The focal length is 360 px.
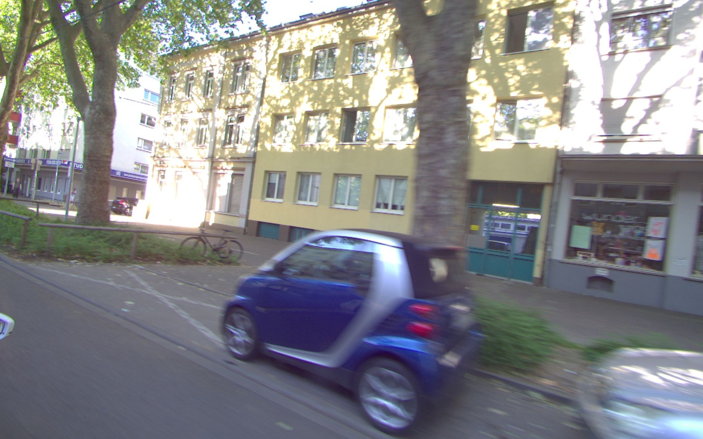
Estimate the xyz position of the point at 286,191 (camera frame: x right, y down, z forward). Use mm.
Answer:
(-3903, -2122, 21114)

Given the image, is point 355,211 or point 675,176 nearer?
point 675,176

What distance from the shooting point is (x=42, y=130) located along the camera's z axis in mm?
41940

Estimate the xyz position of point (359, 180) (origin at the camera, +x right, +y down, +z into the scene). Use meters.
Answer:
(0.35, -2.47, 18.98)

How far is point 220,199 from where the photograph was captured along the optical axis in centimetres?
2478

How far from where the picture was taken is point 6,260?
7.48 m

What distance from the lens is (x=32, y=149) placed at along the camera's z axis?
1704 inches

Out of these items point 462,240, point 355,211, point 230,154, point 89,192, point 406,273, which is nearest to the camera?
point 406,273

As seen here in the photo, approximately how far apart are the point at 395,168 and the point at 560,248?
785 cm

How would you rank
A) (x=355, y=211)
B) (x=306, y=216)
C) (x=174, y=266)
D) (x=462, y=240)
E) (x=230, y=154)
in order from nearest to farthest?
1. (x=462, y=240)
2. (x=174, y=266)
3. (x=355, y=211)
4. (x=306, y=216)
5. (x=230, y=154)

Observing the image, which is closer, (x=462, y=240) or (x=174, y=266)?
(x=462, y=240)

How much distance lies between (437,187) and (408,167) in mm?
12294

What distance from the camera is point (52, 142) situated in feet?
132

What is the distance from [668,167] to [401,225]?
9770mm

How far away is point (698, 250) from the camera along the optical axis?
11952 millimetres

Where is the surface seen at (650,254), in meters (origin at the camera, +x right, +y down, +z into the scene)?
(10.27, 0.84, 12.48)

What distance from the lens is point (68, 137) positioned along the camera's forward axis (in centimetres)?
3803

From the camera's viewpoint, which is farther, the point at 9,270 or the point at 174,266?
the point at 174,266

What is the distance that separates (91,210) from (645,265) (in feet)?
69.3

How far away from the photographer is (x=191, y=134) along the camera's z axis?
26.7 m

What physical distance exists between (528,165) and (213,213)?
19534mm

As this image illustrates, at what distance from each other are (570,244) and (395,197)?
7.70 m

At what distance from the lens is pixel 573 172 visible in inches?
543
